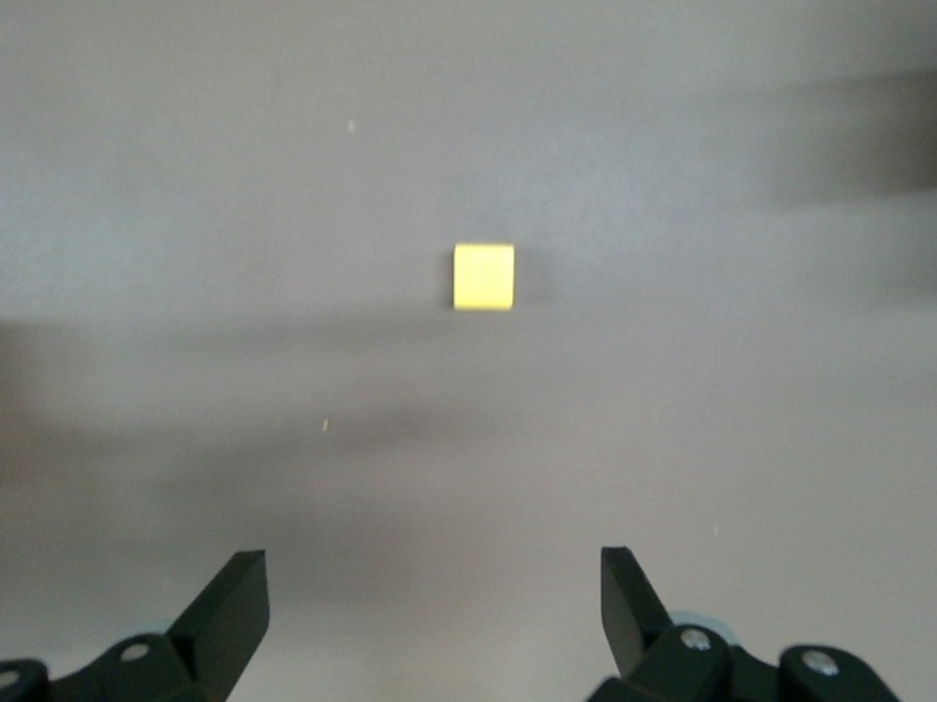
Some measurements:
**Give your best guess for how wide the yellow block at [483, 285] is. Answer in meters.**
Something like 0.049 meters.

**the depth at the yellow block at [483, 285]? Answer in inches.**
Estimated at 18.7 inches.

